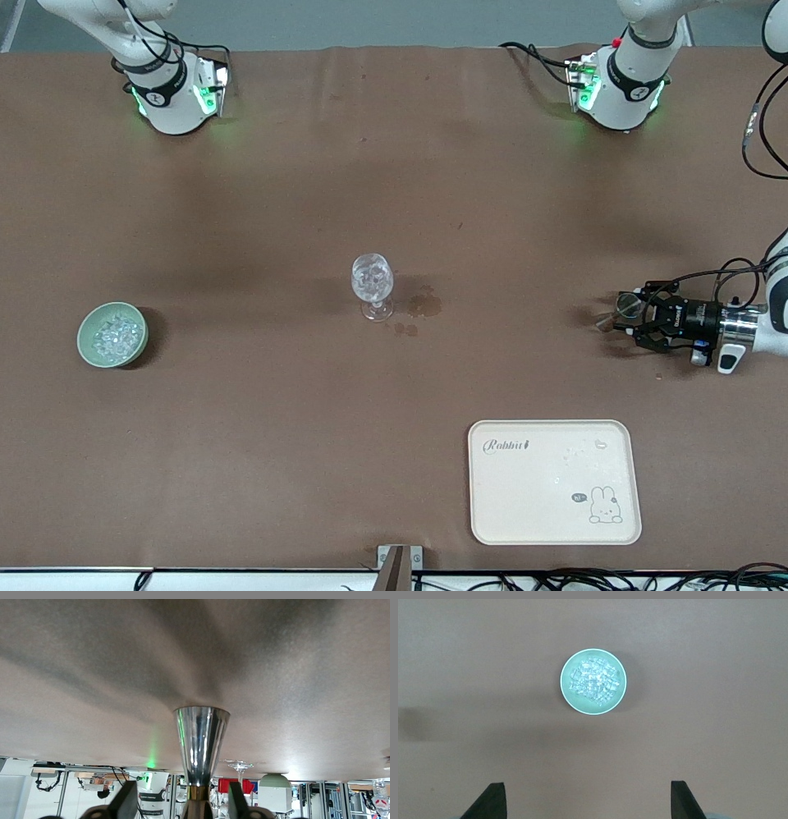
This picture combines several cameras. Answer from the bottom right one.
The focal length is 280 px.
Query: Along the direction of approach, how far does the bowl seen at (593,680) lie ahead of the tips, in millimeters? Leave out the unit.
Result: 438
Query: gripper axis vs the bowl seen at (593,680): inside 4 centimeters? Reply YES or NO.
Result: YES
